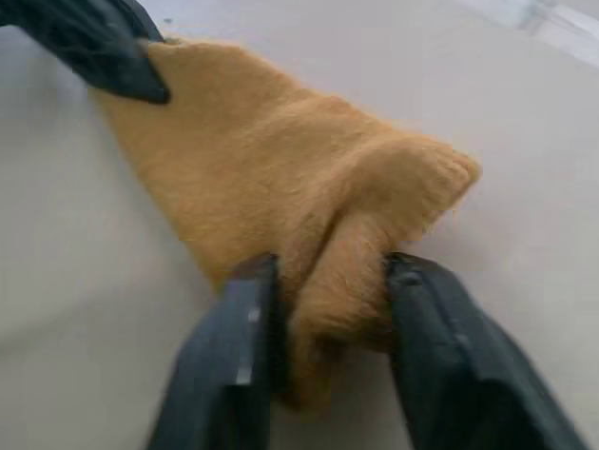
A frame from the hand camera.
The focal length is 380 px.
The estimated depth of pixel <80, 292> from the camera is 4 inches.
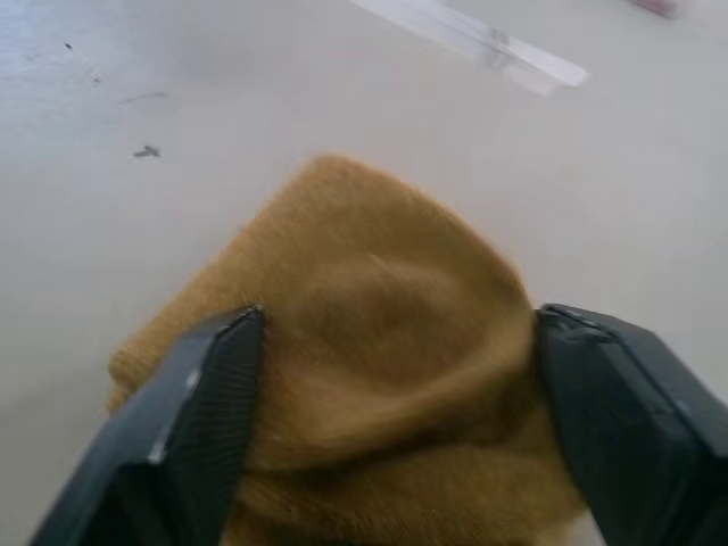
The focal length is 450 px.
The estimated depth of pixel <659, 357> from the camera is 3 inches.
